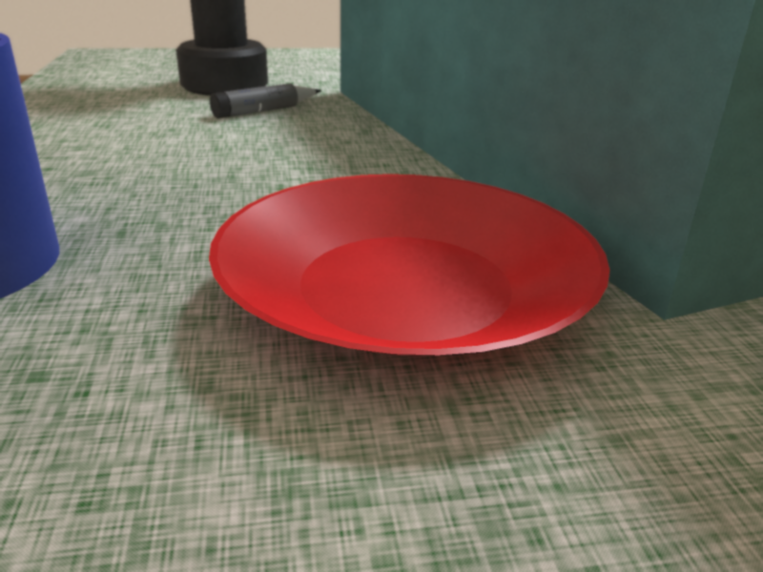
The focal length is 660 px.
1. Tell me the distance from the camera to the marker at pixel (258,99). Roughly is fine. Tell me briefly.
Roughly 48 centimeters from the viewpoint.
2. What is the Euclidean distance between pixel (92,432) and the plate at pixel (408,264)? Roughly is fine. Tell me briefly.
Roughly 14 centimeters in a straight line.
3. I want to know how far pixel (281,240) is from the camera. Roughly is fine. Tell me briefly.
I'd estimate 28 centimeters.
4. How far is pixel (264,197) located from the marker at pixel (258,99)? Roughly is fine. Tell me briefly.
About 22 centimeters, straight-line.
5. What's the distance between pixel (214,481) and pixel (0,71)? Roughly is fine. Tell me briefly.
About 17 centimeters, straight-line.
6. depth of pixel (299,73)
Roughly is fine. Tell me briefly.
Somewhere near 61 centimeters.
7. Find the depth of the plate at pixel (408,264). Roughly is fine. Tell me briefly.
About 28 centimeters.
